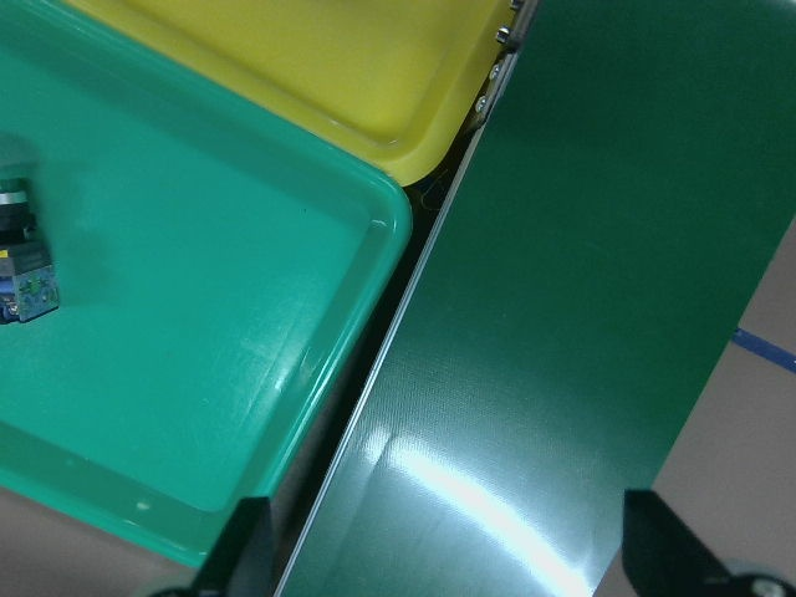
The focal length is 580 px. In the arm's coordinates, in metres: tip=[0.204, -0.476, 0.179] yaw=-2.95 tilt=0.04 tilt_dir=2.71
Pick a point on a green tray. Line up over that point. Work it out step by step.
Green tray: pixel (228, 248)
Spot straight below the gripper: (418, 387)
Error right in the image ≈ -0.101 m
Error up in the image ≈ 0.066 m
Image right, in the arm's axes = (cos(yaw), sin(yaw)) = (cos(-2.95), sin(-2.95)) = (-0.982, -0.190)
Image up, in the arm's axes = (-sin(yaw), cos(yaw)) = (0.190, -0.982)
Move = error right × image right + error up × image up = -0.101 × (-0.982, -0.190) + 0.066 × (0.190, -0.982) = (0.112, -0.046) m
New position = tip + move = (0.204, -0.476) + (0.112, -0.046) = (0.316, -0.522) m
Distance to move = √(0.112² + (-0.046)²) = 0.121 m
Lined up to begin with (within 0.02 m)? 0.121 ≥ 0.02, so no
